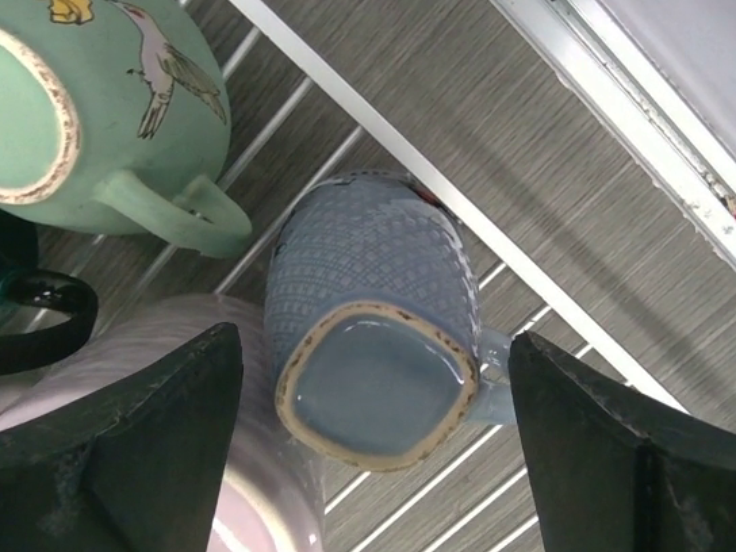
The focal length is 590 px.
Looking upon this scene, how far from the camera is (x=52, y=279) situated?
8.07 inches

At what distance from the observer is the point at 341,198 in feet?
0.574

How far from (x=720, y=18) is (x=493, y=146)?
0.327 ft

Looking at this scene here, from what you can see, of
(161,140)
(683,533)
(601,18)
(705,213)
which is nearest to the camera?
(683,533)

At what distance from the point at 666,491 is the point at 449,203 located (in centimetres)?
12.7

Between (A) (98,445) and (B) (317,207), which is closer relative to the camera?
(A) (98,445)

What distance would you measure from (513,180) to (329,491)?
0.179 metres

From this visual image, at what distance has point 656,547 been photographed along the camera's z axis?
70 mm

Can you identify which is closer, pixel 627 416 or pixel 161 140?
pixel 627 416

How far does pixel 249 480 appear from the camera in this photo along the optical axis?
0.147 m

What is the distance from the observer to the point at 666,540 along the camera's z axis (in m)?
0.068

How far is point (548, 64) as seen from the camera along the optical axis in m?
0.232

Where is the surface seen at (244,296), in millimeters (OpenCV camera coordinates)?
(-56, 9, 266)

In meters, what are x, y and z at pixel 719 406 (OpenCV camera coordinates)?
(0.170, 0.063, 0.276)

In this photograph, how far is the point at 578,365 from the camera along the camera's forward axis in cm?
11.3

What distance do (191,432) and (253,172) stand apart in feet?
0.514

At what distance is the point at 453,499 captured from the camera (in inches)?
11.72

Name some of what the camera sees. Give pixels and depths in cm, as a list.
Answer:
- grey-blue mug [365, 306]: 13.2 cm
- mint mug [49, 91]: 14.2 cm
